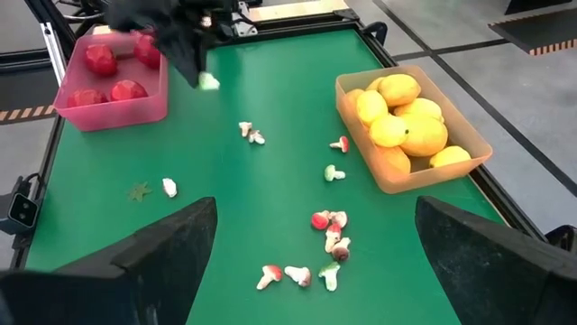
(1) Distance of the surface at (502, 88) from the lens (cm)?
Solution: Depth: 210.5 centimetres.
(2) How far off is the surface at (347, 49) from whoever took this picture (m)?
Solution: 0.772 metres, roughly.
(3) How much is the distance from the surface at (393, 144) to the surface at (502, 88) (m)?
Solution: Approximately 2.195 metres.
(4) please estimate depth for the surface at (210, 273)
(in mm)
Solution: About 413 millimetres.
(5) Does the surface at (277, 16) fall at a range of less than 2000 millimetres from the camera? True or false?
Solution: true
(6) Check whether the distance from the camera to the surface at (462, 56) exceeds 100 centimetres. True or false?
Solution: true
